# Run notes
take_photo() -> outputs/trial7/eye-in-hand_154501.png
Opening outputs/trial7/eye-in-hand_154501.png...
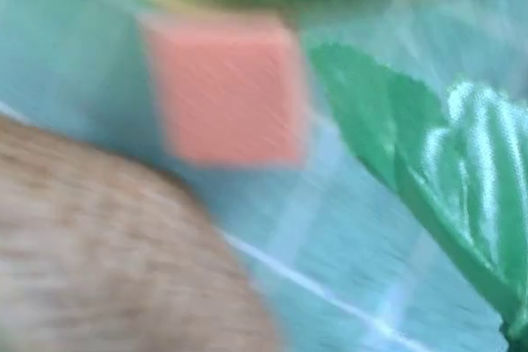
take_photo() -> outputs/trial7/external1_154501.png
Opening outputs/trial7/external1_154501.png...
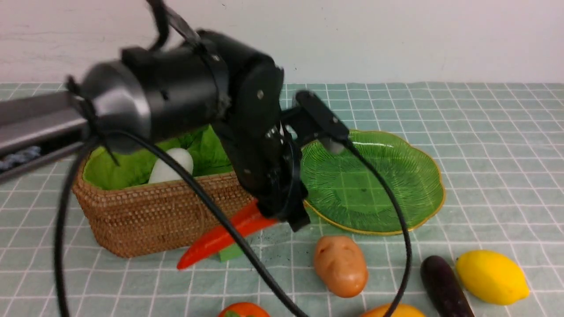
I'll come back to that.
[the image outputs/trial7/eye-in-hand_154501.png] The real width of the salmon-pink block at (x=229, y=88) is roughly 38 millimeters.
